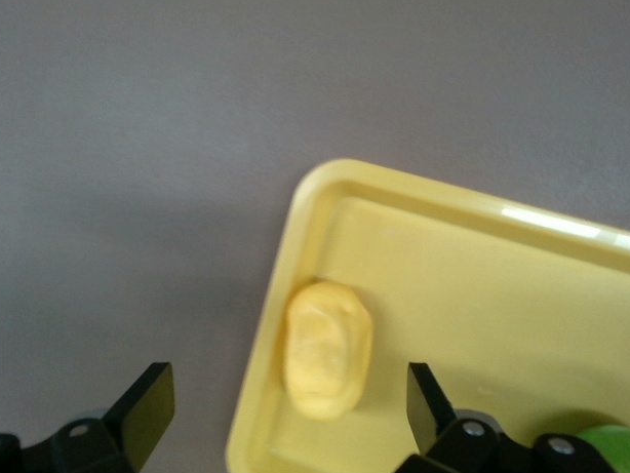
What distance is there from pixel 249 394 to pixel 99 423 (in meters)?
0.213

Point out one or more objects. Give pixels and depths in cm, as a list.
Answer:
- potato (328,347): 27.8 cm

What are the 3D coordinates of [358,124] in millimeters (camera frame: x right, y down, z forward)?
(32, -83, 294)

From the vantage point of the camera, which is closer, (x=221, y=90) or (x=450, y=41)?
(x=450, y=41)

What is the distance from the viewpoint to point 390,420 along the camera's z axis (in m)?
0.302

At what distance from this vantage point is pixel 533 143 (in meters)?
0.267

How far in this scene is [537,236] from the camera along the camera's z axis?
0.838 ft

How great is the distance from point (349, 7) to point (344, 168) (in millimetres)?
123

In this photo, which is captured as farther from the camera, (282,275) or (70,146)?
(70,146)

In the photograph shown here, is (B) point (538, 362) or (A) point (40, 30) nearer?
(B) point (538, 362)

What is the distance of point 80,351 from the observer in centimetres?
36.8

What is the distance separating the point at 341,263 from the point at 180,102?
0.613 feet

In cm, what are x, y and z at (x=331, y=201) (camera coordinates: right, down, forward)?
(1.3, -2.6, 29.7)

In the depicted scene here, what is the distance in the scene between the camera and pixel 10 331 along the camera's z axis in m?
0.385

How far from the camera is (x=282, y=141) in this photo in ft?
1.011

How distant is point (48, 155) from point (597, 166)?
0.443 metres

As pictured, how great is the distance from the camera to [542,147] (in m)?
0.266

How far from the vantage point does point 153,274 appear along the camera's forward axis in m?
0.343
